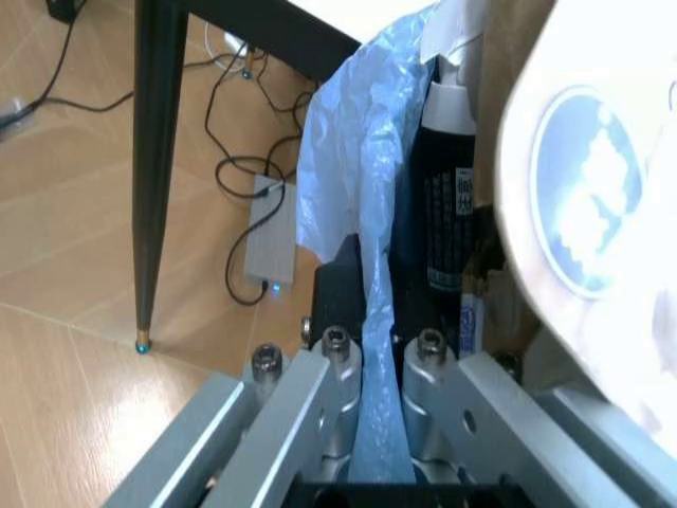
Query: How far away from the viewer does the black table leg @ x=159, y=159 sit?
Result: 42.6 centimeters
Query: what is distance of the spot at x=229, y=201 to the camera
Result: 99.0 centimeters
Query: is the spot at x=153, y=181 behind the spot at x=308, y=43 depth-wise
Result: yes
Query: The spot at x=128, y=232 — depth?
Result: 86.1 centimeters
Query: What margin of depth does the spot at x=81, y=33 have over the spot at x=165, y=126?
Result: 61.5 centimeters
